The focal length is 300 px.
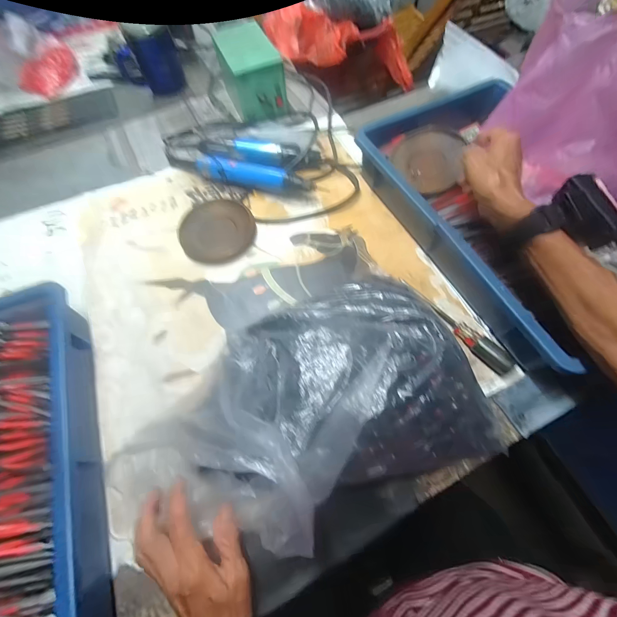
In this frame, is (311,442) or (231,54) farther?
(231,54)

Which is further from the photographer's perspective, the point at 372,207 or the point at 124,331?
the point at 372,207

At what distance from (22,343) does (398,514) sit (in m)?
0.463

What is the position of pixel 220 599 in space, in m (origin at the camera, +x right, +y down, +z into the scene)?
(-0.070, 0.231, 0.238)

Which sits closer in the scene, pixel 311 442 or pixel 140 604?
pixel 311 442

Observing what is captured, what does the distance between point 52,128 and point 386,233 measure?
27.94 inches

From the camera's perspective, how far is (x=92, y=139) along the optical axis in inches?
23.84

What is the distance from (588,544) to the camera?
0.749 m

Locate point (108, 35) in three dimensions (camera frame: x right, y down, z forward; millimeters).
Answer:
(-474, -646, 711)

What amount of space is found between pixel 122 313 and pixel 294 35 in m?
0.698

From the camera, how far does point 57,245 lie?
0.487m

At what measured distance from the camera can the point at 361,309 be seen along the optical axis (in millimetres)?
335

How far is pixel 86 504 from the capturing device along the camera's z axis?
0.284 m

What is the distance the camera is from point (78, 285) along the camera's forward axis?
1.482 ft

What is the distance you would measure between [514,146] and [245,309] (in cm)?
36.5

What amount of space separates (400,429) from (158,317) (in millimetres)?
343

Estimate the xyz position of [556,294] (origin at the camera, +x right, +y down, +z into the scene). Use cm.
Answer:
(23.9, -1.4, 28.9)

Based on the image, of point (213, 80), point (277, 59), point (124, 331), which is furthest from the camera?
point (213, 80)

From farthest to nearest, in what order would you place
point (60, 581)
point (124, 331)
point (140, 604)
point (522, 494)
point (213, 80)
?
1. point (522, 494)
2. point (213, 80)
3. point (124, 331)
4. point (140, 604)
5. point (60, 581)

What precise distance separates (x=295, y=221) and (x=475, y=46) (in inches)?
18.11

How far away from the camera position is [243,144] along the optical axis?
1.685 feet

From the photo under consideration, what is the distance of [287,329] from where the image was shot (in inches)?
12.62

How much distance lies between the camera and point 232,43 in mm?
539
